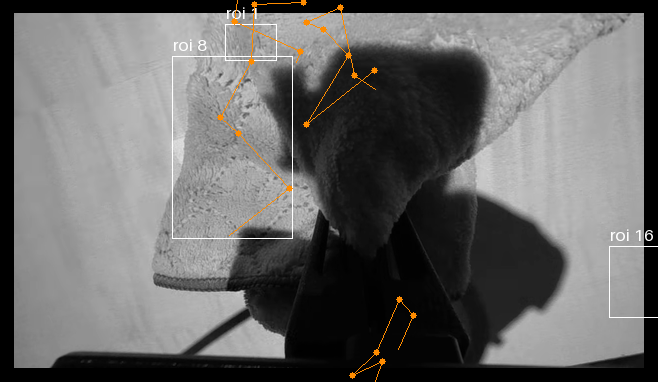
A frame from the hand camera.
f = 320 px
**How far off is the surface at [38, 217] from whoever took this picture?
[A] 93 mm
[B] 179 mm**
[B]

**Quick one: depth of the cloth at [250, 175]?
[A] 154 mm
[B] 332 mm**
[A]

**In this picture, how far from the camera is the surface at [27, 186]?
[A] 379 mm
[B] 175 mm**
[B]

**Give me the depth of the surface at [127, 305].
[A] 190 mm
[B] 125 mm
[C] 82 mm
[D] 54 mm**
[A]

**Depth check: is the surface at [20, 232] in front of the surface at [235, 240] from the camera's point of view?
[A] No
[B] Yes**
[A]

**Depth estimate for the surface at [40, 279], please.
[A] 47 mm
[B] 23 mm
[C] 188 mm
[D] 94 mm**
[C]

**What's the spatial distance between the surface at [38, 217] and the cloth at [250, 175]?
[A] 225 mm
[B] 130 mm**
[B]

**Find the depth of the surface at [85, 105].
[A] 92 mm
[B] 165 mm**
[B]

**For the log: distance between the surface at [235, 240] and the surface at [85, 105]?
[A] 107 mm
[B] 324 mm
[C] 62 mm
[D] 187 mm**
[A]

